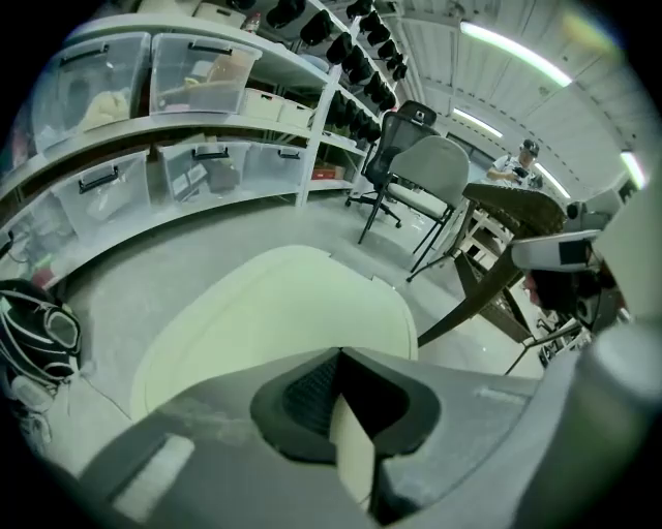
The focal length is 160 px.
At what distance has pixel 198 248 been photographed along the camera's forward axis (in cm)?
62.3

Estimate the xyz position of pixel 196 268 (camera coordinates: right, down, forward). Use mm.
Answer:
(-604, -5, 553)

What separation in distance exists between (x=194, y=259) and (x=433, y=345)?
1.202m

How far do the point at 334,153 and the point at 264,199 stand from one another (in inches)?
45.32

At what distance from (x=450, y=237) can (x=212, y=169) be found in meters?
1.647

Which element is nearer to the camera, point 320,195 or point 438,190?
point 438,190

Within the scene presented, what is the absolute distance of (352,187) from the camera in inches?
70.77

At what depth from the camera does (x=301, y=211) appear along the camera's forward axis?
1197mm

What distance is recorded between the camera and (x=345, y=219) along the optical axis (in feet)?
4.389

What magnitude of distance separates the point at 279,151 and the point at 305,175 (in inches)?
13.39

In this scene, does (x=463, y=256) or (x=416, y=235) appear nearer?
(x=463, y=256)

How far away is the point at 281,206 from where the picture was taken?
1.171 metres

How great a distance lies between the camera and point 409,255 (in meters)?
1.217

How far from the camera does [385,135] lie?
3.403 feet

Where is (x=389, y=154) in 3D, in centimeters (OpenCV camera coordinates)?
(47.5, -98.8, 112.1)

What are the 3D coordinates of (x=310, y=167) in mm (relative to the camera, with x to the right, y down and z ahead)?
(-178, -783, 1072)

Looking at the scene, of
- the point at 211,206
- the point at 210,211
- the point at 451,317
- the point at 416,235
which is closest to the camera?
the point at 451,317

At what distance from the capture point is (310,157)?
3.304 feet

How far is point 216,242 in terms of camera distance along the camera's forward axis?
69.2 centimetres

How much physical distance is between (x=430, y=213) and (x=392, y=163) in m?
0.381

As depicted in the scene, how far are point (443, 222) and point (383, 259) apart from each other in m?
0.466

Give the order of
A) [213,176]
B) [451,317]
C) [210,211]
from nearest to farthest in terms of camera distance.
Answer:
[451,317] → [213,176] → [210,211]

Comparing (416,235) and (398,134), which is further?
(416,235)
